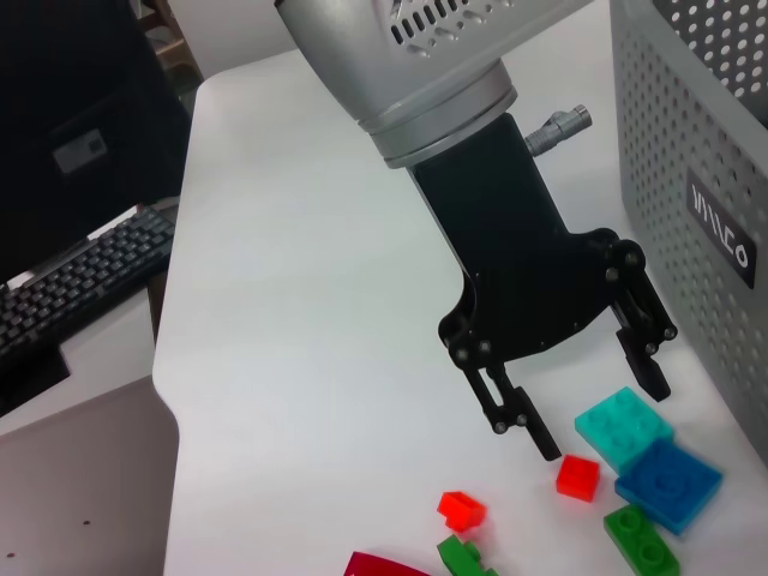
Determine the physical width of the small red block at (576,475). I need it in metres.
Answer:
About 0.018 m
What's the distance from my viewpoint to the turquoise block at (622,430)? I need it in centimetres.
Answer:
About 32.9 cm
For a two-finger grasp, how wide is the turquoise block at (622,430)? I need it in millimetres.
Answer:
About 32 mm
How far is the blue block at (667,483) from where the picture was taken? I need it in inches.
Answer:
About 12.1 in
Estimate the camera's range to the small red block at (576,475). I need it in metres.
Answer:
About 0.323 m
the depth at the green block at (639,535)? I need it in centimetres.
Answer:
About 29.7 cm
